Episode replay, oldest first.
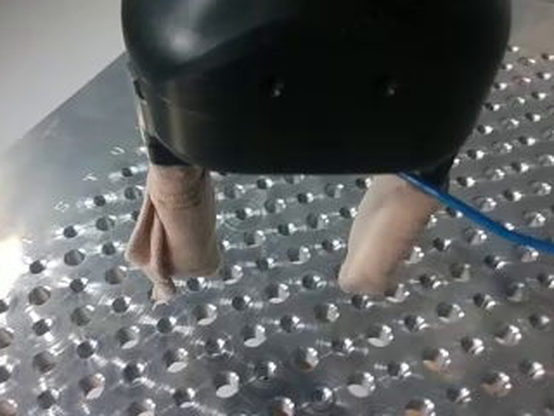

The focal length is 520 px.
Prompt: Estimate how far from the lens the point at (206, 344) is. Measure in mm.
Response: Maybe 185 millimetres.

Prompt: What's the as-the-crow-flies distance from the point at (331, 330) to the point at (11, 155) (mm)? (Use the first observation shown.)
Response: Roughly 173 millimetres in a straight line.

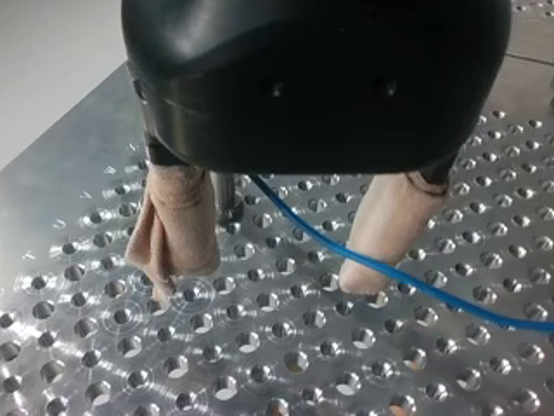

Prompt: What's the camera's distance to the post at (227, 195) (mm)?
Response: Its depth is about 237 millimetres.

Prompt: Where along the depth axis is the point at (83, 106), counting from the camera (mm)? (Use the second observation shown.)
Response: Somewhere near 299 millimetres.

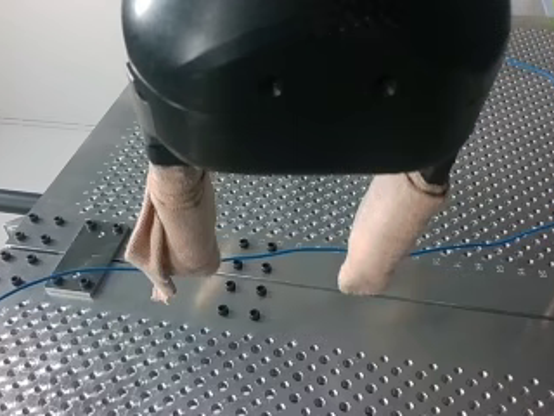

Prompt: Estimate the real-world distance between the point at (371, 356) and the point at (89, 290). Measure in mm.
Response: Roughly 271 millimetres.

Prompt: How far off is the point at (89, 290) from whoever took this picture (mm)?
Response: 501 millimetres, roughly.

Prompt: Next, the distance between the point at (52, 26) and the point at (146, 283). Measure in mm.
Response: About 1431 millimetres, straight-line.

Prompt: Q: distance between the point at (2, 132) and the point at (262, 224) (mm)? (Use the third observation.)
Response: Close to 1694 millimetres.

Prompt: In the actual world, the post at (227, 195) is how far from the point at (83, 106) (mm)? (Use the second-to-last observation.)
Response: I get 119 millimetres.

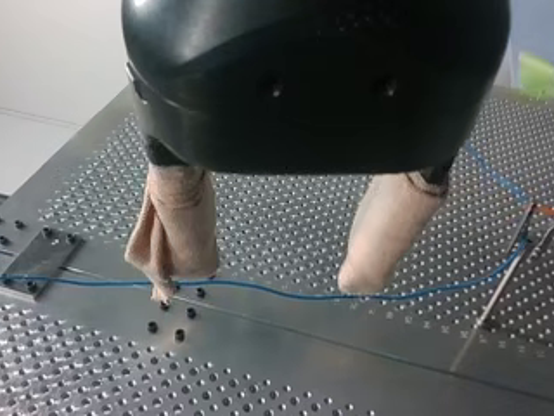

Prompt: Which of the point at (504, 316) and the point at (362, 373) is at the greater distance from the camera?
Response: The point at (504, 316) lies farther out.

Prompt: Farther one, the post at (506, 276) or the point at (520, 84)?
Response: The farther one is the point at (520, 84).

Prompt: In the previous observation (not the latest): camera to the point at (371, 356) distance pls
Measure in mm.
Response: Approximately 452 millimetres.

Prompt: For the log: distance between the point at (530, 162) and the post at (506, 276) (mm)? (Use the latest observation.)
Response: Roughly 387 millimetres in a straight line.

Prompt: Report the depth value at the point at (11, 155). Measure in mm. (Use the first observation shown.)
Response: Roughly 249 millimetres from the viewpoint.

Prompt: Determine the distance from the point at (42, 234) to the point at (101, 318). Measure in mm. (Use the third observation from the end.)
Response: approx 55 millimetres

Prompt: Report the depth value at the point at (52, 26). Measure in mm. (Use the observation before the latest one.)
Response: 1655 millimetres or so.

